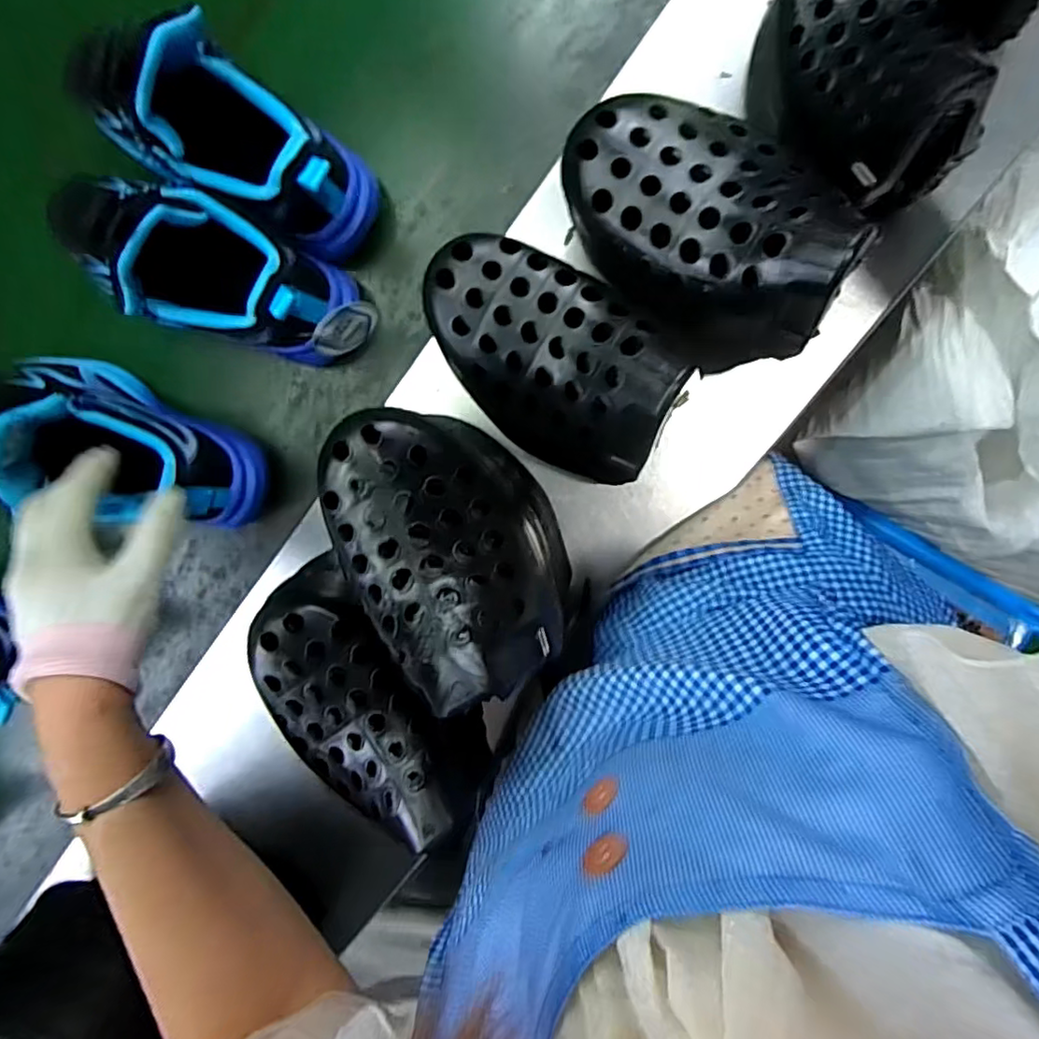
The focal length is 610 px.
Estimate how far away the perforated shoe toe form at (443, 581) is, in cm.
29.2
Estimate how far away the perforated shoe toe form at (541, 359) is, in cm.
31.7
